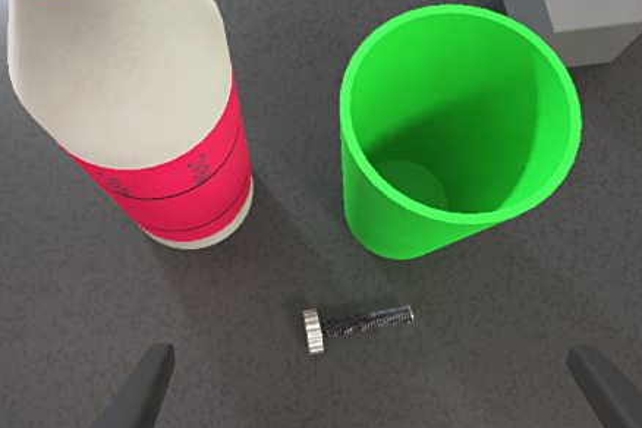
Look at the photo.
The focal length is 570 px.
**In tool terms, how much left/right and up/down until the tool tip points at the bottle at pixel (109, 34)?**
Left by 2.2 inches / up by 2.1 inches

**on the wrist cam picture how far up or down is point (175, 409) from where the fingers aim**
Down by 4.3 inches

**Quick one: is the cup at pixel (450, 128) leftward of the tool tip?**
No

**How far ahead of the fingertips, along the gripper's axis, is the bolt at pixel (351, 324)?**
Approximately 4.6 inches

